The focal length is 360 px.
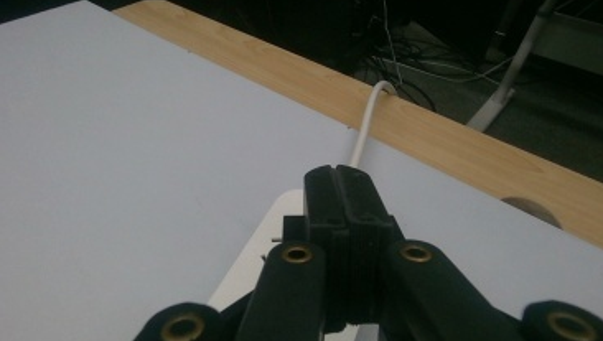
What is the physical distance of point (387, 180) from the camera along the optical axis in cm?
26.5

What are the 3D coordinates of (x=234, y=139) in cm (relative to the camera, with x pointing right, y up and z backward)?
(-5.4, 2.5, -28.9)

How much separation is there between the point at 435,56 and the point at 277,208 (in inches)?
74.68

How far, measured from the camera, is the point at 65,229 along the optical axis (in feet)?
0.725

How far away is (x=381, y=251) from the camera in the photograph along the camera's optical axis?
7.5cm

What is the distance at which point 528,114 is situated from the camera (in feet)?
5.019

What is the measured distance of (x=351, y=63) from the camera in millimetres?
1661

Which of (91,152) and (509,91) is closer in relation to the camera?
(91,152)

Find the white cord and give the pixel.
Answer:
(366, 126)

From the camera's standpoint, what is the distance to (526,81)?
1724 millimetres

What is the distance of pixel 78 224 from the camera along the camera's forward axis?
0.224 metres

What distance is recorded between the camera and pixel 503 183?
29.8 centimetres

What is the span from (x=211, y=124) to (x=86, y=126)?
0.334 feet

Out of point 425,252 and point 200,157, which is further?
point 200,157

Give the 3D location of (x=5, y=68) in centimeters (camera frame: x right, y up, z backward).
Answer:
(-28.7, 9.9, -34.0)

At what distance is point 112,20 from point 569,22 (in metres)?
1.473

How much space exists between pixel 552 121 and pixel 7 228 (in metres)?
1.805

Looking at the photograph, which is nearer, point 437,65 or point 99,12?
point 99,12
